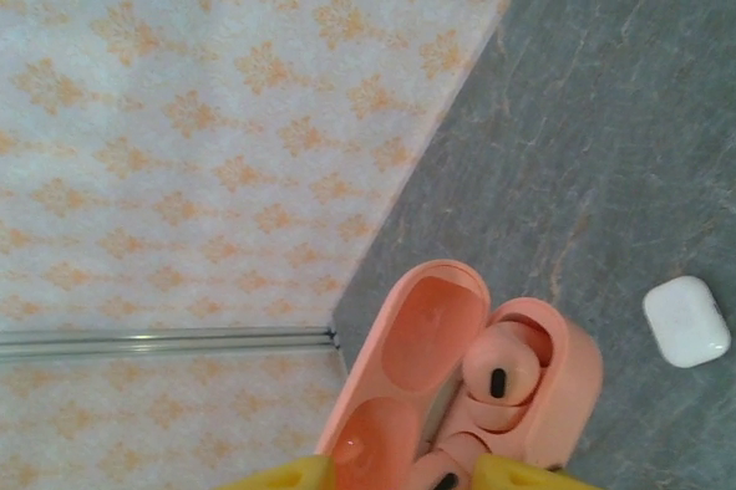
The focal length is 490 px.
What depth does the camera see the shut white case located at (686, 321) at?
Answer:
32.6 centimeters.
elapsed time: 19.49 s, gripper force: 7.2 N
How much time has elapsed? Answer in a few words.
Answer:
19.49 s
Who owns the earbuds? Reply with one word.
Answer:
Unknown
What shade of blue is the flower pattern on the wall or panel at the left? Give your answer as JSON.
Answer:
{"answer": "The flower pattern isn't blue; it is orange on a whitish background."}
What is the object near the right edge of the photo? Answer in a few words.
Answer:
A small closed white case
